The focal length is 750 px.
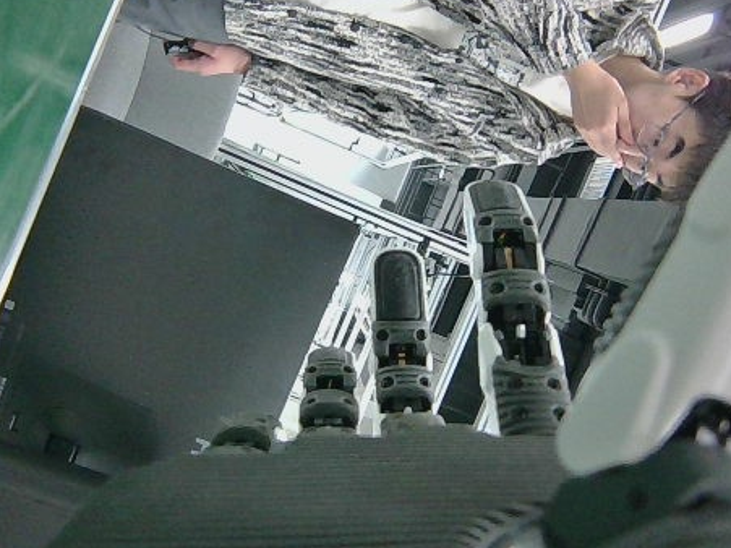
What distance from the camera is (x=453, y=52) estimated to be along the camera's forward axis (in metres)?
1.171

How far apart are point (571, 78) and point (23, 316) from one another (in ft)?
2.803

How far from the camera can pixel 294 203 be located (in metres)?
0.615

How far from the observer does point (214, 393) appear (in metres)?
0.632

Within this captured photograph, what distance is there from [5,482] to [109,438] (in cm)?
9.5

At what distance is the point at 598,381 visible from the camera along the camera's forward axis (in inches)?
3.83

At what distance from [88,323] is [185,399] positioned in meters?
0.104

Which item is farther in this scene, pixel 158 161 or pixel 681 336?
pixel 158 161

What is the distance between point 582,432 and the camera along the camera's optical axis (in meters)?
0.098

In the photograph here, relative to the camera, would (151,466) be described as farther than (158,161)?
No

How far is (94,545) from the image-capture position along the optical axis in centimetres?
9.5

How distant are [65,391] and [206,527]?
59.4 cm

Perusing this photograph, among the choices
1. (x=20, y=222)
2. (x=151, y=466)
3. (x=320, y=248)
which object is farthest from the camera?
(x=320, y=248)

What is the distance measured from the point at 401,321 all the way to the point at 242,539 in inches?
5.95

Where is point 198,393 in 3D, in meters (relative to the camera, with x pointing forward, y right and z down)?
(0.633, -0.140, 0.100)

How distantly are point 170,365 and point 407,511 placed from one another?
55.7cm

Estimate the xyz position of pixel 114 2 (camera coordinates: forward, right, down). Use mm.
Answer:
(206, -70, -76)

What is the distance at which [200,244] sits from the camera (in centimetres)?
62.1

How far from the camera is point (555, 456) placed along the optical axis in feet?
0.373

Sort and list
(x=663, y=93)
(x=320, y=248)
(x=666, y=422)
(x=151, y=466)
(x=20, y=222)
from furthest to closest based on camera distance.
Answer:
1. (x=663, y=93)
2. (x=320, y=248)
3. (x=20, y=222)
4. (x=151, y=466)
5. (x=666, y=422)

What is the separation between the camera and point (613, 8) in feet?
3.602

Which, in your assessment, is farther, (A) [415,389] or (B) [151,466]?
(A) [415,389]

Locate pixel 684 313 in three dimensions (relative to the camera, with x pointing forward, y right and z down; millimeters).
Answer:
(89, 38, 5)
